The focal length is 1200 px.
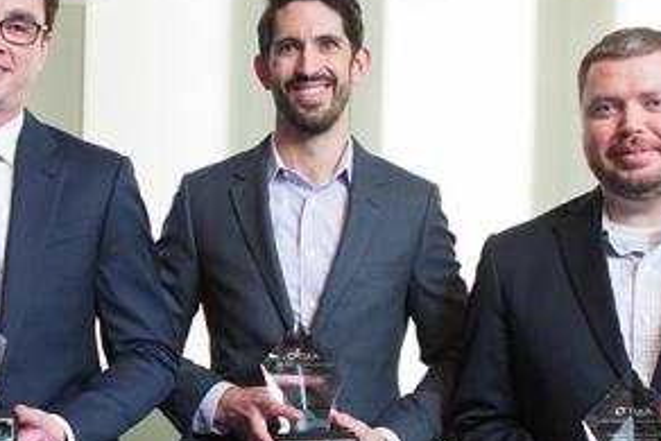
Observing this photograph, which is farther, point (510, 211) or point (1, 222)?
point (510, 211)

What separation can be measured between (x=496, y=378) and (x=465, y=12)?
108 inches

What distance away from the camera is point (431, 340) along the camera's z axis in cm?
241

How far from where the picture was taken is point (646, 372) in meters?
2.06

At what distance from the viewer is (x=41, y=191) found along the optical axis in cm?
206

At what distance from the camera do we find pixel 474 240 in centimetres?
472

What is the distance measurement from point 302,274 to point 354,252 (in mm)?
115

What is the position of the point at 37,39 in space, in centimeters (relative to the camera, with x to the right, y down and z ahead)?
(-51, -32, 208)

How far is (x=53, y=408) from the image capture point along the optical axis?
2.00 metres

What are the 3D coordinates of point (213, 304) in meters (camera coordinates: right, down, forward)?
(-0.23, 0.17, 2.40)

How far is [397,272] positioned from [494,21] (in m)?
2.48

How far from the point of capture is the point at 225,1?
15.4ft

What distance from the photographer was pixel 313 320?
7.59 feet

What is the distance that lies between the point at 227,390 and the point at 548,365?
1.93ft

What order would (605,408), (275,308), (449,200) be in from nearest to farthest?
(605,408) → (275,308) → (449,200)

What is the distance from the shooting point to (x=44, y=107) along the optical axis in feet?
15.4

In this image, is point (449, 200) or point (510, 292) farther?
point (449, 200)

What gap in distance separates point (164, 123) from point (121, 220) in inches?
102

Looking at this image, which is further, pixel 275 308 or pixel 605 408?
pixel 275 308

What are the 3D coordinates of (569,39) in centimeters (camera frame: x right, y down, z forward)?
(87, -67, 467)

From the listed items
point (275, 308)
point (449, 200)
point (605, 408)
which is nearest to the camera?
point (605, 408)

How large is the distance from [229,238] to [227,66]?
241 cm

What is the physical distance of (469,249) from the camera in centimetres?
472
